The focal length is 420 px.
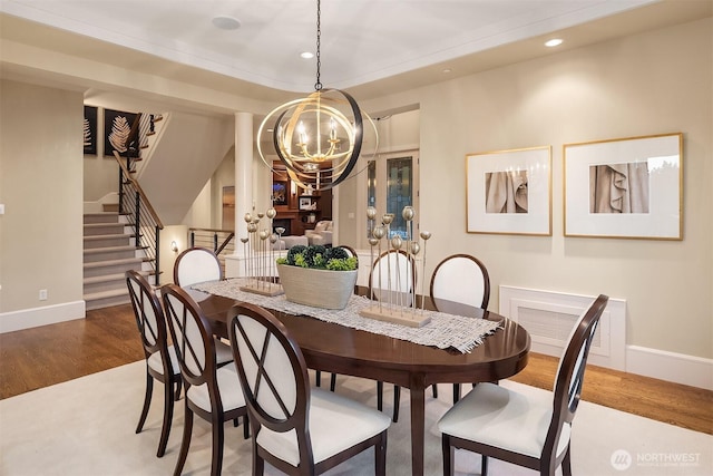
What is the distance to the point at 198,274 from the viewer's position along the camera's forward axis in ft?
10.8

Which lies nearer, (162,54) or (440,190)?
(162,54)

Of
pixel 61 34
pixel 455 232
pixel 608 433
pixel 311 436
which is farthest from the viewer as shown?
pixel 455 232

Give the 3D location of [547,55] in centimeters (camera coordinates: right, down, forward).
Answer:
(166, -158, 365)

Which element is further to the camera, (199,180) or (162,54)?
(199,180)

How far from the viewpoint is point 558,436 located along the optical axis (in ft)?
4.92

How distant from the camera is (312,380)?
320 centimetres

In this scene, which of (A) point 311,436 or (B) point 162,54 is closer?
(A) point 311,436

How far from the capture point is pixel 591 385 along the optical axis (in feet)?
10.3

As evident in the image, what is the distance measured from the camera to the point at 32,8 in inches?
118

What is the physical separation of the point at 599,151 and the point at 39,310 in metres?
5.76

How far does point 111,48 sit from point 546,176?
12.7ft

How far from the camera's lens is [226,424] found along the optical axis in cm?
254

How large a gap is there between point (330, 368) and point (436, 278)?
1.49 m

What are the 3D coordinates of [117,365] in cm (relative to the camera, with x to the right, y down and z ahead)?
(-199, 106, 350)

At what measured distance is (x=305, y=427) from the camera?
1457 mm

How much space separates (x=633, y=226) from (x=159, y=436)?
360 centimetres

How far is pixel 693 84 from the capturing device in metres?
3.02

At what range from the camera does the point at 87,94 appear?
17.7 ft

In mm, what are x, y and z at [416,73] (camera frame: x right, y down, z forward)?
(585, -1619, 4129)

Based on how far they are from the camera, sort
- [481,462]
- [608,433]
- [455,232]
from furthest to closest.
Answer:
1. [455,232]
2. [608,433]
3. [481,462]

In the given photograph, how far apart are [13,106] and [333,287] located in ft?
14.5

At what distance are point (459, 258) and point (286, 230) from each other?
9.44 meters
